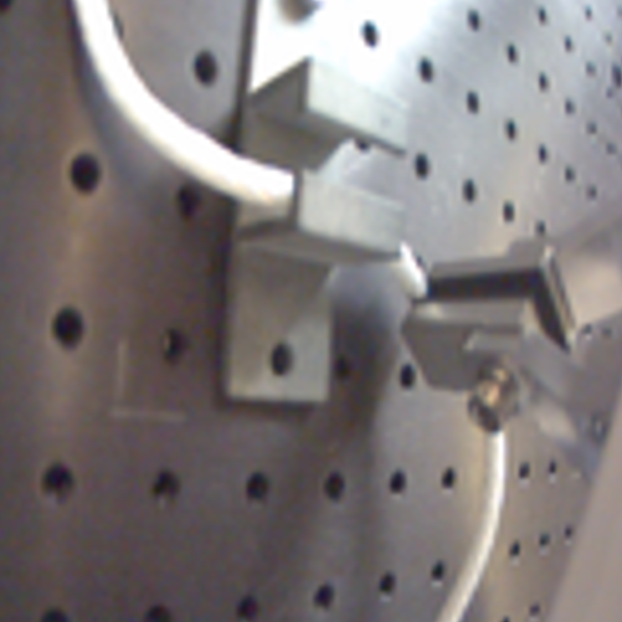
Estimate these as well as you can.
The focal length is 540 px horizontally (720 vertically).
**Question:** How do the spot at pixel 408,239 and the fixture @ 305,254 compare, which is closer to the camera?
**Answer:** The fixture @ 305,254.

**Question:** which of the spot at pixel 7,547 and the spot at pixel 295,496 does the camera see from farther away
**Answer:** The spot at pixel 295,496.

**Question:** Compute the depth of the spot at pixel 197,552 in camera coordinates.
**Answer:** 12.1 centimeters.

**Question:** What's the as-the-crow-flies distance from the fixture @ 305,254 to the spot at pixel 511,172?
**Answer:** 10.8 centimeters.

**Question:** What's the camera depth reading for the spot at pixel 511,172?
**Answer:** 19.4 centimeters.

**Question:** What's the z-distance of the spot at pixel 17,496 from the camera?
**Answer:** 9.7 centimeters.

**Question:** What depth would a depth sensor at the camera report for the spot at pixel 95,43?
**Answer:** 9.9 centimeters.

